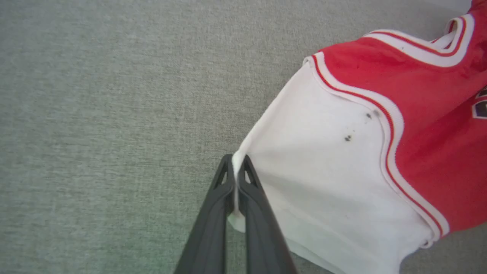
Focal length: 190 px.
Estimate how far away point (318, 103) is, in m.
0.134
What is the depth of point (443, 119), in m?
0.129
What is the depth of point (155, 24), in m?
0.147
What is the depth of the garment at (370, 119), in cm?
13.5
